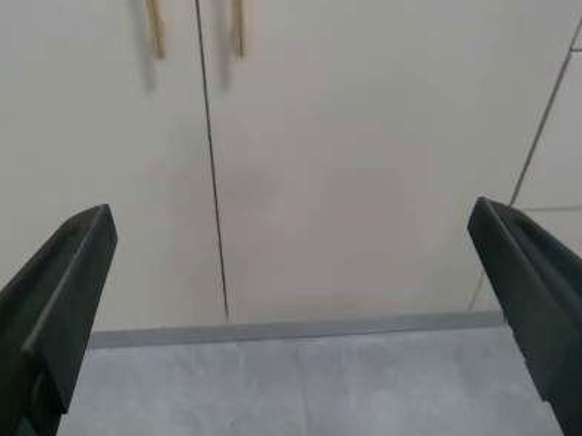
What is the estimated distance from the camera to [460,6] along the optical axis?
0.502 meters

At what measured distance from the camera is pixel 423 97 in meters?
0.557

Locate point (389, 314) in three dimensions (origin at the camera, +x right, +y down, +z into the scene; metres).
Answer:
(0.156, 0.157, 0.787)

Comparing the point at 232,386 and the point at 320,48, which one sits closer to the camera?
the point at 320,48

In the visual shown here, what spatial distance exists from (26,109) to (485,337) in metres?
0.821

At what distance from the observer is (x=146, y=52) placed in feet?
1.594

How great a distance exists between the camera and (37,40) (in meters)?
0.465

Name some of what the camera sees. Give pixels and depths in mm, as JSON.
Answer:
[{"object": "grey floor", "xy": [276, 398], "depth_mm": 772}]

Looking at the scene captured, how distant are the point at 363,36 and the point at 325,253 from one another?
0.297 metres

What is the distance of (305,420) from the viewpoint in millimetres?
745

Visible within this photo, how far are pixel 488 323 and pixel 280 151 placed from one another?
56.9 cm

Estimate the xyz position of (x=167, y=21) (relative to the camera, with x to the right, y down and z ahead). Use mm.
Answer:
(-122, -192, 471)

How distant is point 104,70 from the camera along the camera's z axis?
0.491 meters

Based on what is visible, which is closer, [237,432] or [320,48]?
[320,48]

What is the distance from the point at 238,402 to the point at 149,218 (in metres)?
0.348

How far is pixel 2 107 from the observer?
0.501 m

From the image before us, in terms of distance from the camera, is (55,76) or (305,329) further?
(305,329)

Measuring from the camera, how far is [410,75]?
539mm
